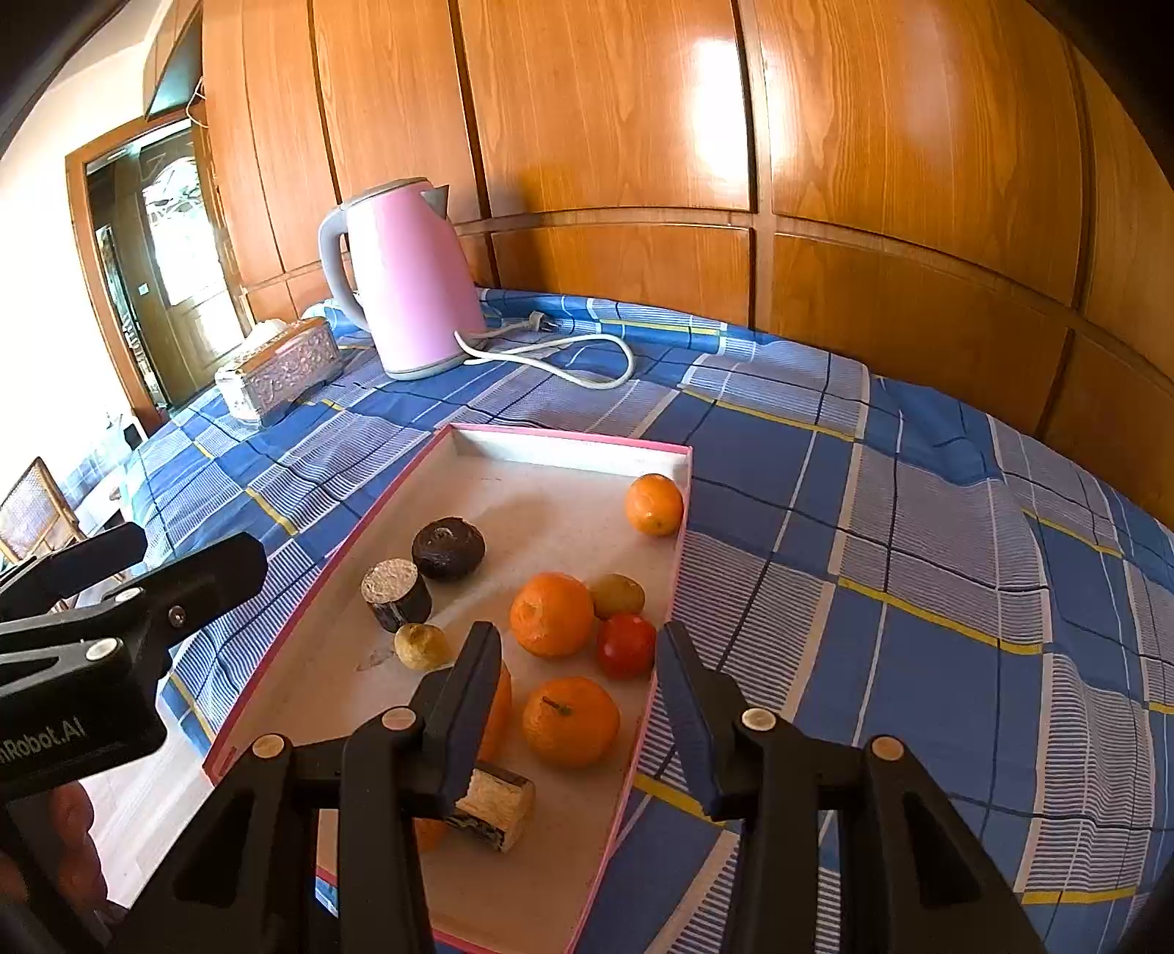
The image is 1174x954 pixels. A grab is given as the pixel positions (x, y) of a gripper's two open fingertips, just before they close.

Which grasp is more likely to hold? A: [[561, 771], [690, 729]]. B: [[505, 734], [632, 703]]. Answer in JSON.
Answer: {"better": "B", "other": "finger_hits_object"}

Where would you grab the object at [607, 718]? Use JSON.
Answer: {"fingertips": [[503, 747], [642, 718]]}

